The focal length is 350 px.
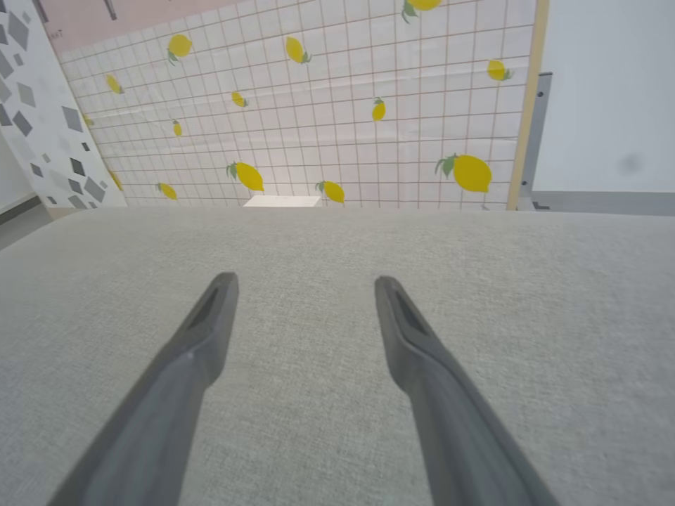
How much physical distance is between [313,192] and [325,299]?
0.72 m

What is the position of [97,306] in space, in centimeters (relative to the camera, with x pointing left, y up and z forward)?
(20.8, -4.7, 27.8)

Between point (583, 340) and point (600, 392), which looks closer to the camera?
point (600, 392)

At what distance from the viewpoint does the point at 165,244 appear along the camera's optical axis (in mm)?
366

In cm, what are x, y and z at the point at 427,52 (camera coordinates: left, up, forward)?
(-17.6, 39.6, 70.4)

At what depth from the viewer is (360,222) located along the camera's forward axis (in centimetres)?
36.3

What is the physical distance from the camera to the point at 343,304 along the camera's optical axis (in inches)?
9.93

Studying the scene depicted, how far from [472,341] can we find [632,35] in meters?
0.89

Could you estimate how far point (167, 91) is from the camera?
35.25 inches

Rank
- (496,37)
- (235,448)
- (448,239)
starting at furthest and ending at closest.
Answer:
(496,37)
(448,239)
(235,448)

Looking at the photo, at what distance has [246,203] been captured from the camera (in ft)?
3.21

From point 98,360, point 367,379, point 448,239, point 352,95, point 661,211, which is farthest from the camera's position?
point 661,211

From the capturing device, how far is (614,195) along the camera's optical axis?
0.93 metres

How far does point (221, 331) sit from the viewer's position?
0.09m

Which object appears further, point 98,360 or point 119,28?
point 119,28

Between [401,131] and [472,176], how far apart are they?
7.33 inches

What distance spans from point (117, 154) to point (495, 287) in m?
1.23

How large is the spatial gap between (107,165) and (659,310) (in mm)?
1379

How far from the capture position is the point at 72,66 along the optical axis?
3.053 ft

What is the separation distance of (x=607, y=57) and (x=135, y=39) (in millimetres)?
1102

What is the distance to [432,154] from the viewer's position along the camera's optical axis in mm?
810

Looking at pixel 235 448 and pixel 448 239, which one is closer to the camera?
pixel 235 448

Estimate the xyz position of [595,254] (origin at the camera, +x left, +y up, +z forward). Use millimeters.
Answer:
(-190, -1, 278)
